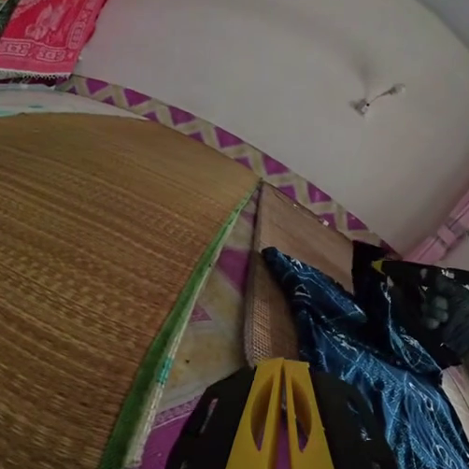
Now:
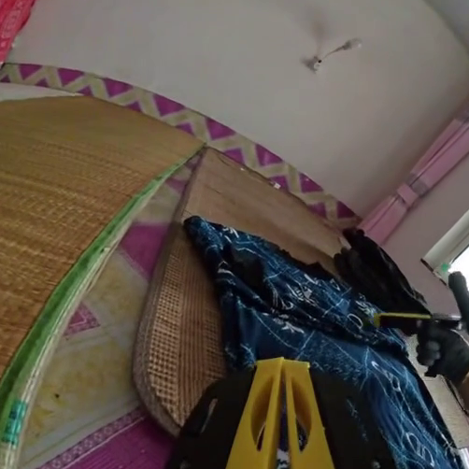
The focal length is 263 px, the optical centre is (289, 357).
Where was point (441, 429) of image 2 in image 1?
[467, 450]
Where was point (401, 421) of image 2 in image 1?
[432, 435]
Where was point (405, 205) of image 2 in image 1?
[444, 245]
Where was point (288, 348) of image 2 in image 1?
[346, 361]
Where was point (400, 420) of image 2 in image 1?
[431, 435]
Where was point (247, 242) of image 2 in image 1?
[308, 273]
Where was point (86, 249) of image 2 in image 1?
[198, 262]
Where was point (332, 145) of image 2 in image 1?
[377, 186]
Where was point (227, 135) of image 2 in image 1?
[281, 172]
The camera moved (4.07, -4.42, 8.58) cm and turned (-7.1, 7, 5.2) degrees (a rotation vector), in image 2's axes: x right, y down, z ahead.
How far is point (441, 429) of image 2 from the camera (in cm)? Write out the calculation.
Match in image 1: (467, 450)
Lens distortion: too large to triangulate
Depth by eye ≈ 52.5 cm
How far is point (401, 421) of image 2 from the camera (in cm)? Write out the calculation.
Match in image 1: (432, 435)
Lens distortion: too large to triangulate
Depth by eye ≈ 44.1 cm
